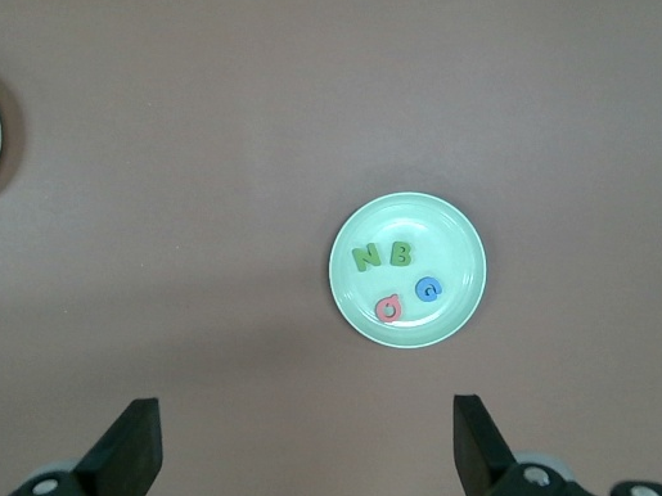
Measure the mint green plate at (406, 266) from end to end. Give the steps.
Real span ≈ 19.7 cm
Opposite edges: (329, 270), (485, 270)
Apparent span = 485 − 329 = 156 px
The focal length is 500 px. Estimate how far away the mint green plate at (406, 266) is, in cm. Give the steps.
Distance from the camera = focal length × real span / apparent span = 500 × 19.7 / 156 = 63.1 cm
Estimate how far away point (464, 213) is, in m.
0.647
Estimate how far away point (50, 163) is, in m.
0.651
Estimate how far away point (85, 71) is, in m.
0.645
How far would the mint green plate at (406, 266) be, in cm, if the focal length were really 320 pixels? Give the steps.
Distance from the camera = focal length × real span / apparent span = 320 × 19.7 / 156 = 40.4 cm
